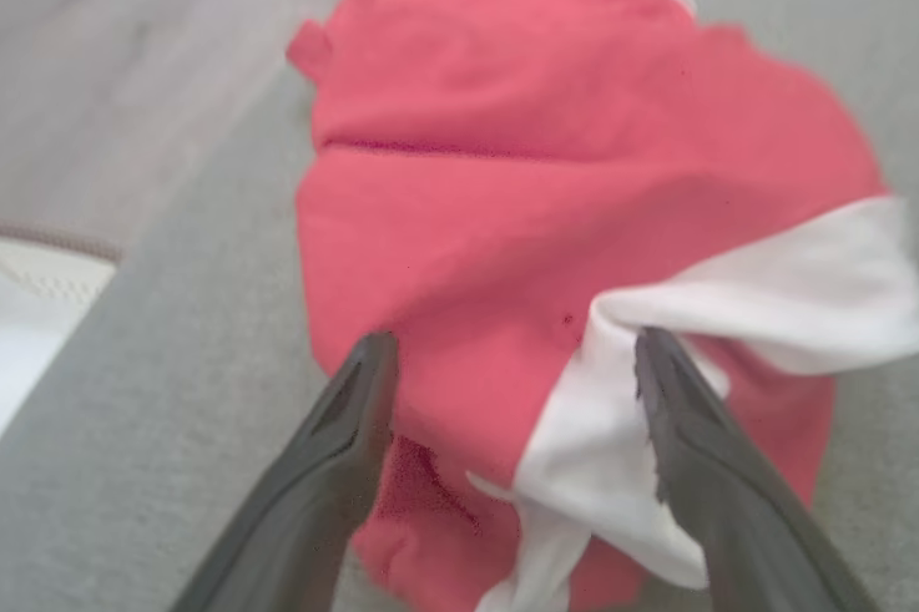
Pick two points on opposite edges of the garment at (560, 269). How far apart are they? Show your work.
Actual span ~ 11.8 cm
Opposite edges: (308, 323), (897, 198)
Span in the image = sqrt((897 - 308)**2 + (323 - 198)**2) = 602 px
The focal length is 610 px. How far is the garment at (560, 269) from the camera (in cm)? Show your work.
Depth = focal length * actual span / span in the image = 610 * 11.8 / 602 = 12.0 cm
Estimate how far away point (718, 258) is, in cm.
12.1
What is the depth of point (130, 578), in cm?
14.0
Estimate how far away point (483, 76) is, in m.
0.143
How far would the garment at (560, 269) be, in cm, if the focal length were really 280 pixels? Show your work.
Depth = focal length * actual span / span in the image = 280 * 11.8 / 602 = 5.5 cm
